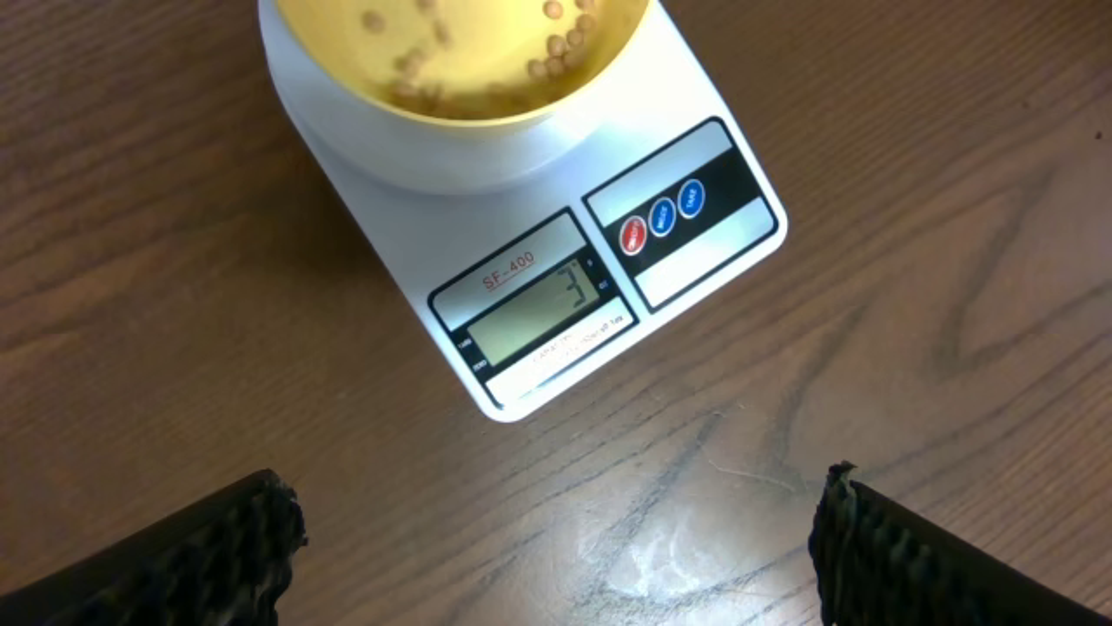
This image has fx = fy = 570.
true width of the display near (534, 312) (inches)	0.7
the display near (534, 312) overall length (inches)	2.0
